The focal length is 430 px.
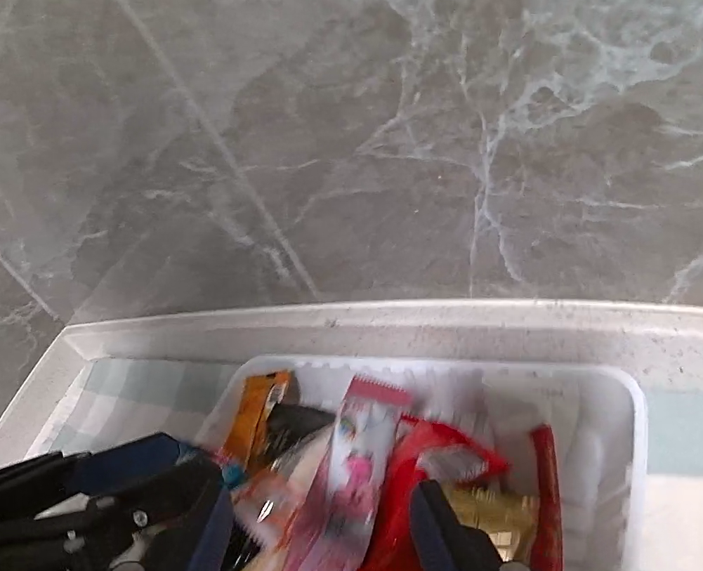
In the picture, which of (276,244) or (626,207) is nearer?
(626,207)

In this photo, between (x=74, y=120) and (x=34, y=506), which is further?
(x=74, y=120)

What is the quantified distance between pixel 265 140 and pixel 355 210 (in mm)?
59

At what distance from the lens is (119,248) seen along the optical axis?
32.8 centimetres

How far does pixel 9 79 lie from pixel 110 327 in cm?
30.9

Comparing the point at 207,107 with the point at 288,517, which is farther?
the point at 207,107

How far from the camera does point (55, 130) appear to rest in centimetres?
24.5

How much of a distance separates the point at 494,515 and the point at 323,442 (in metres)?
0.106

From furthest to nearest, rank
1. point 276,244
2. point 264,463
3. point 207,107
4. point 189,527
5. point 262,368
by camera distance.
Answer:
point 262,368
point 276,244
point 264,463
point 207,107
point 189,527

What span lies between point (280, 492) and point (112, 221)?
0.248 metres

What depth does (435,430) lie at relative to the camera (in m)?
0.205

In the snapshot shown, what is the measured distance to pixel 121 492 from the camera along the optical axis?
12.2 centimetres

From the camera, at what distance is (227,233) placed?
270 millimetres

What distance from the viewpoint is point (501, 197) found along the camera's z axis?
0.603ft

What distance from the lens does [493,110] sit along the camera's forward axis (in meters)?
0.158

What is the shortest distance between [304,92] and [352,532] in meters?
0.193

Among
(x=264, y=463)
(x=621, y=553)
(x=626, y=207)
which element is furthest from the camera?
(x=264, y=463)

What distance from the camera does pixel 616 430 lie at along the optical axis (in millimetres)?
179

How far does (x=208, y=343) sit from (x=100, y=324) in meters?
0.211

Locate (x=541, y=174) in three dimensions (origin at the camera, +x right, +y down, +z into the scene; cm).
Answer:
(8.0, -5.0, 16.8)

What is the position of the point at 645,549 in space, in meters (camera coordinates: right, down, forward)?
(0.145, 0.113, 0.140)

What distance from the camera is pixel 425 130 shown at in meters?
0.176

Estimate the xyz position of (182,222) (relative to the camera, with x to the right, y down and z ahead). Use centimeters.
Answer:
(-11.3, -4.7, 27.7)
